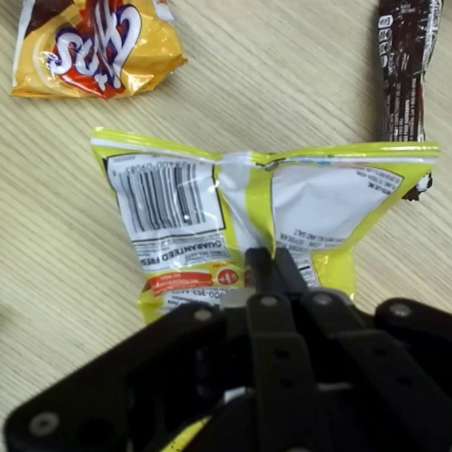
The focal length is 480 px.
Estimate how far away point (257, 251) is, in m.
0.164
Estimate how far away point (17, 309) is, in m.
0.311
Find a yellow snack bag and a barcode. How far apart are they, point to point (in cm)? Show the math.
Yellow snack bag: at (98, 46), depth ≈ 26.5 cm
Barcode: at (165, 207), depth ≈ 17.4 cm
Offset across the image ≈ 10.3 cm
Depth offset = 26.5 − 17.4 = 9.1 cm
Straight-line distance = √(offset across the image² + depth offset²) = √(10.3² + 9.1²) = 13.7 cm
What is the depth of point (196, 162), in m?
0.166
